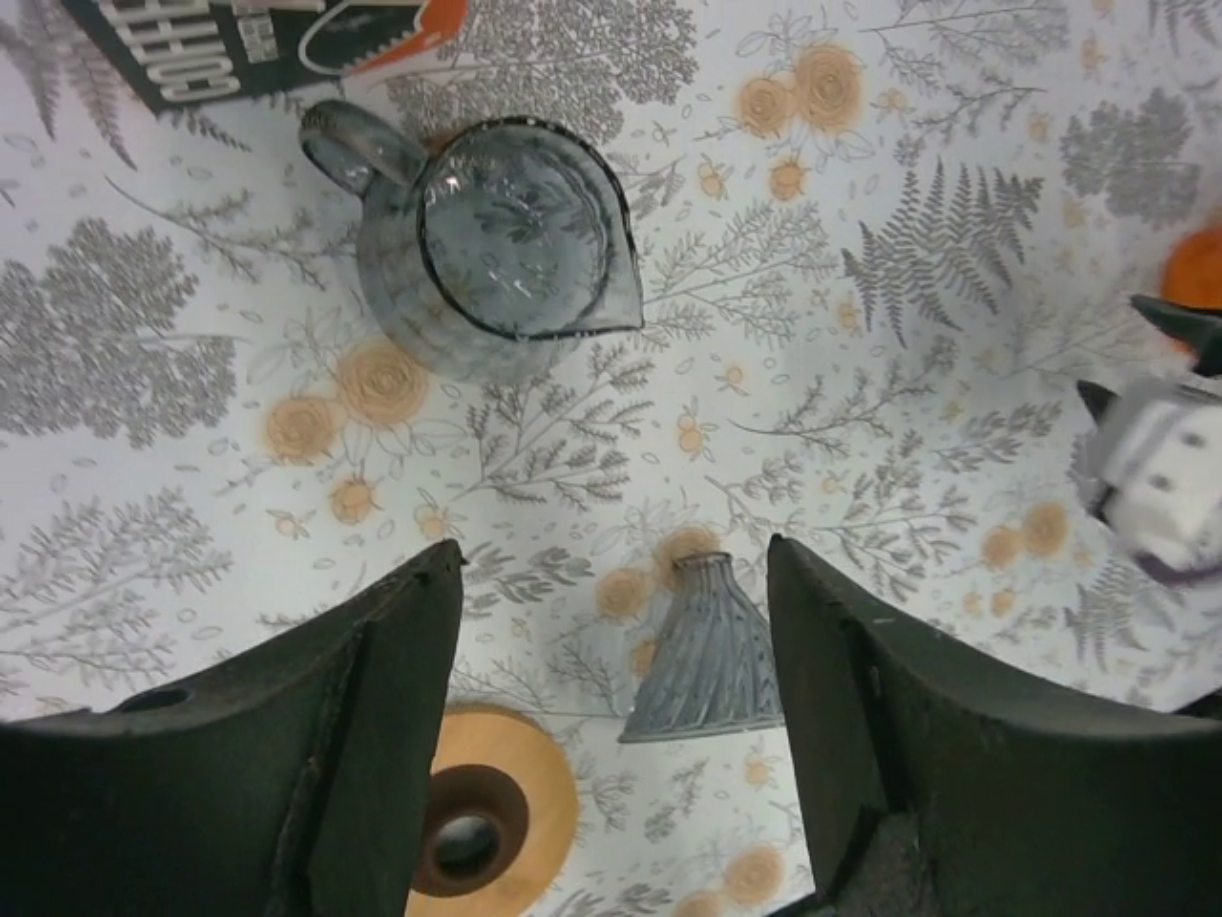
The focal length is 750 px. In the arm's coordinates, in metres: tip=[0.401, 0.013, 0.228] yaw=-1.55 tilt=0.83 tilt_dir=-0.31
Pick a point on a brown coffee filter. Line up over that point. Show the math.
Brown coffee filter: pixel (503, 791)
Where the gripper would land: (459, 463)
Offset right in the image ~ 0.016 m
Offset up in the image ~ -0.161 m
Image right, in the arm's axes = (cos(yaw), sin(yaw)) = (cos(-1.55), sin(-1.55)) = (0.021, -1.000)
Image up, in the arm's axes = (-sin(yaw), cos(yaw)) = (1.000, 0.021)
Move = offset right * image right + offset up * image up = 0.016 * (0.021, -1.000) + (-0.161) * (1.000, 0.021) = (-0.161, -0.019) m
New position = tip + move = (0.401, 0.013) + (-0.161, -0.019) = (0.240, -0.006) m
Length of the move = sqrt((-0.161)**2 + (-0.019)**2) = 0.162 m
Already lined up (within 0.02 m)? 0.162 >= 0.02, so no
